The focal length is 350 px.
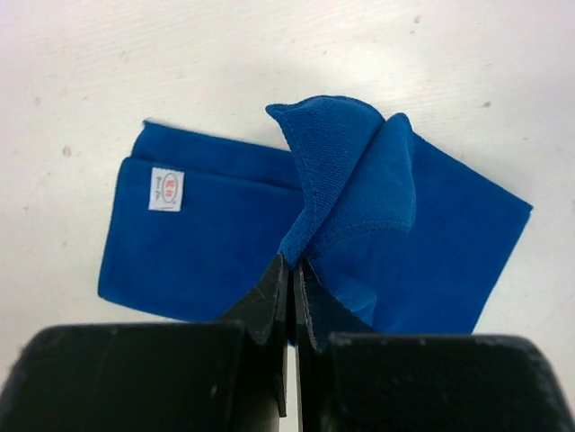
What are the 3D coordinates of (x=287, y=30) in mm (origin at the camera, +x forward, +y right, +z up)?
(271, -6, 147)

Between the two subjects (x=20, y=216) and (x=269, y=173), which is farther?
(x=20, y=216)

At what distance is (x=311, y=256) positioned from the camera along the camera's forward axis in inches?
5.26

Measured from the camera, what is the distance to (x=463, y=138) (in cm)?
27.7

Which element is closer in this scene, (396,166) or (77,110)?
(396,166)

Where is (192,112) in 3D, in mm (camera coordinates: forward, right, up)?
(287, -83, 89)

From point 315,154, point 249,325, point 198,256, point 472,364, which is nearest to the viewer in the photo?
point 472,364

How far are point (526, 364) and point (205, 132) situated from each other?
0.944ft

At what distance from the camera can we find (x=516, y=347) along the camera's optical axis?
33 mm

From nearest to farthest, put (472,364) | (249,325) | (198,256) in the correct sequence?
(472,364) < (249,325) < (198,256)

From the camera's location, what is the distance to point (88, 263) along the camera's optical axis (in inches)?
12.54

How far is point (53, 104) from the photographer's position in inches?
11.55

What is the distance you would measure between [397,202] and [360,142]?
30 mm

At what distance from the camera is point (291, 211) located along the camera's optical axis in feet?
0.96

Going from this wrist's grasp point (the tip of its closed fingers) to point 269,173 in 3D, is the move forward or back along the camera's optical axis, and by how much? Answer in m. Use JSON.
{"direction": "forward", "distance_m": 0.139}

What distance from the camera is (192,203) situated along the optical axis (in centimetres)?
29.7

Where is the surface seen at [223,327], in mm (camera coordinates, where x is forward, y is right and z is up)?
(34, -7, -10)

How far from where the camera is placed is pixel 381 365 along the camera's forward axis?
0.104 ft

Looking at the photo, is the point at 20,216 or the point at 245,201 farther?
the point at 20,216

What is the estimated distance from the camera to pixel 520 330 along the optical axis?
303 millimetres

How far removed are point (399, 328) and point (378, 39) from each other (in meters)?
0.23

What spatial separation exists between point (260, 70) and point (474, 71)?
164 mm

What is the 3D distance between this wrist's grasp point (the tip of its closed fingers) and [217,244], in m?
0.17

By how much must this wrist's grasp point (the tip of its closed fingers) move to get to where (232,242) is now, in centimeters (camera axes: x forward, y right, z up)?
(15.1, -5.2, 0.0)

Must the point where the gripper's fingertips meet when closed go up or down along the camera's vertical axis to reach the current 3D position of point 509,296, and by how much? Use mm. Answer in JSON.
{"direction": "down", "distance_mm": 46}

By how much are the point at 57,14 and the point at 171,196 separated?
16.9cm

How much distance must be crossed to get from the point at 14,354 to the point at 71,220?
0.502 ft
